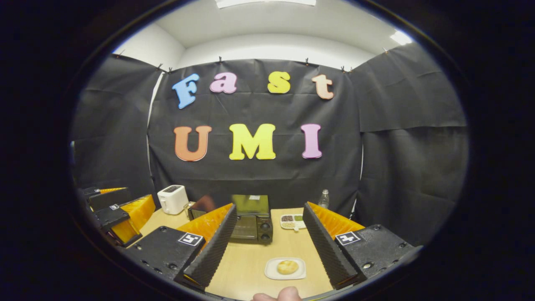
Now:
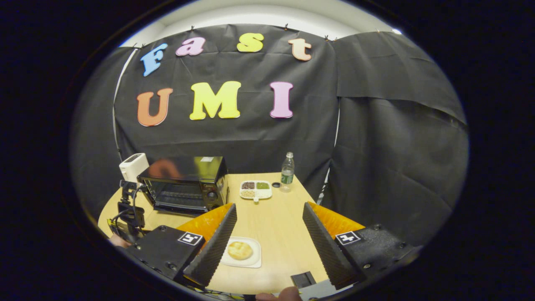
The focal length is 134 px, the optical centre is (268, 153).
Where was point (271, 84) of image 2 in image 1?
[301, 127]
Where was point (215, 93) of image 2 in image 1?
[252, 135]
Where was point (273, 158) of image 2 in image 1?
[307, 195]
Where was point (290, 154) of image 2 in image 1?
[325, 191]
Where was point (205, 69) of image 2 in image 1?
[241, 110]
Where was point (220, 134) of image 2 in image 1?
[257, 174]
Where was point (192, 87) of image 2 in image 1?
[230, 127]
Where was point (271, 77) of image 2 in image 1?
[301, 119]
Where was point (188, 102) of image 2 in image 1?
[227, 142]
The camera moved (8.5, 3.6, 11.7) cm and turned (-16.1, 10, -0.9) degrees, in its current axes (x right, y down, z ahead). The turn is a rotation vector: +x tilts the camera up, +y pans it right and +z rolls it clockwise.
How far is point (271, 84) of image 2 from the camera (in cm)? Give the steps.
Same point in image 1: (301, 127)
Lens distortion: too large to triangulate
Estimated depth ≈ 85.0 cm
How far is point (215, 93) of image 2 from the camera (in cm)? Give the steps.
Same point in image 1: (252, 135)
Lens distortion: too large to triangulate
Estimated depth ≈ 80.0 cm
